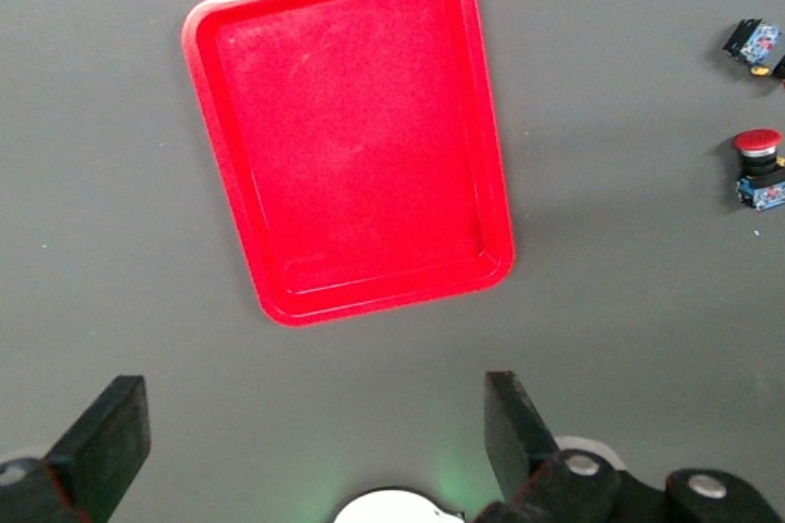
(1) How much should the hand move up or down, in its own frame, to line up with the red tray @ (350, 127)?
Solution: Looks like 0.090 meters up.
(2) In this picture, how far from the camera is the red tray @ (350, 127)?
Solution: Depth: 0.567 meters.
